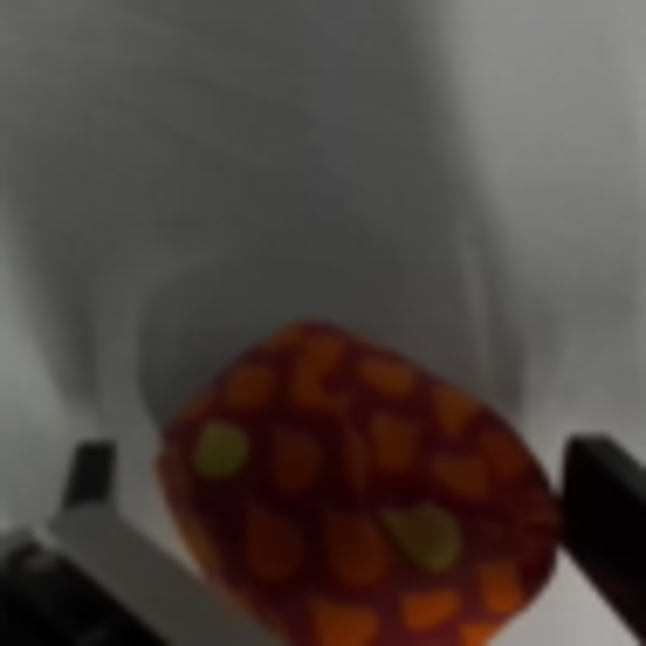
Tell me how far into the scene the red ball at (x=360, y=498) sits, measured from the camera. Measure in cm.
From where the picture was taken, the red ball at (x=360, y=498) is about 13.9 centimeters away.
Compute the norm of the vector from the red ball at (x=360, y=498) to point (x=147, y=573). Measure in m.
The segment joining the red ball at (x=360, y=498) and point (x=147, y=573) has a length of 0.052 meters.
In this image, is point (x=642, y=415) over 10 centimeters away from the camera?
yes
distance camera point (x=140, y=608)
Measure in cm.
Point (x=140, y=608) sits 8.9 centimeters from the camera.
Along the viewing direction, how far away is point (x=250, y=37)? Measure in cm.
From where the picture was taken, point (x=250, y=37) is about 15.5 centimeters away.
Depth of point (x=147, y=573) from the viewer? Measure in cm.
The camera sees point (x=147, y=573) at a depth of 9.4 centimeters.
